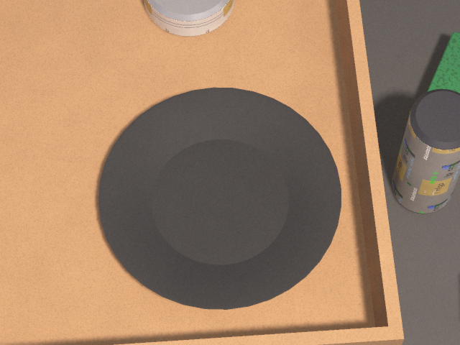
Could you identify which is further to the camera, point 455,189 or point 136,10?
point 136,10

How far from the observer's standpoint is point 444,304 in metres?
1.03

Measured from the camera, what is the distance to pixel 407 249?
3.446 ft

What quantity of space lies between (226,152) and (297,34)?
0.14 m

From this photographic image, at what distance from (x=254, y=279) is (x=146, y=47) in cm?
25.2

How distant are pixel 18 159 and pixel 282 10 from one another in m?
0.28

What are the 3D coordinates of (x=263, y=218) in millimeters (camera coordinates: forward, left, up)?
(1056, -29, -39)

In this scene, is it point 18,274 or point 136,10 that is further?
point 136,10

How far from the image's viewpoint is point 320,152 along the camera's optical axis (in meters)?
1.07

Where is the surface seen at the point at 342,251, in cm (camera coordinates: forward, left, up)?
(104.7, -9.6, -6.7)

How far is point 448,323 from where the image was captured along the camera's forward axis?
1.02 m

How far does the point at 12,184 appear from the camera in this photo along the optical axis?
1075 mm

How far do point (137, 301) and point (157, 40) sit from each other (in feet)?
0.83

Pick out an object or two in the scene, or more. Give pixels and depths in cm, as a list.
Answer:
- plate (220, 198): 106.4 cm

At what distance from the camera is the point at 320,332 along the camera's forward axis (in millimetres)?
942

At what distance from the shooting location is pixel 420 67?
112.5 cm

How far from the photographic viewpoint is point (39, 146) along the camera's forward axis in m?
1.09
